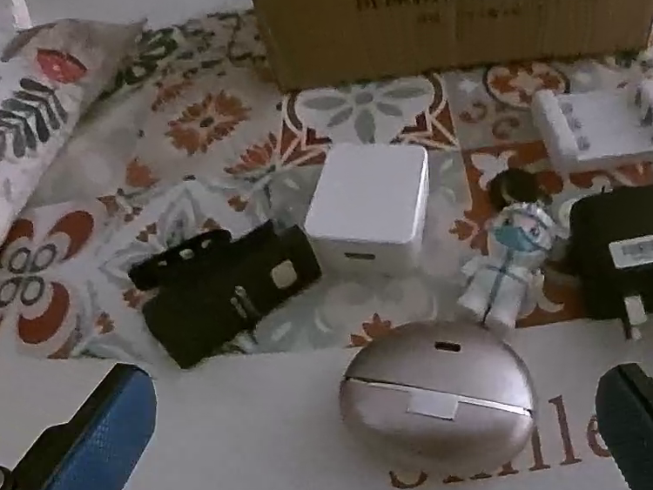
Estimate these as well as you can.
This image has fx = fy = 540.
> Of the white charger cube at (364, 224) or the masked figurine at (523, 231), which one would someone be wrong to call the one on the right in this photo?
the white charger cube
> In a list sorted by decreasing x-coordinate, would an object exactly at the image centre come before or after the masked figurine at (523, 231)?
after
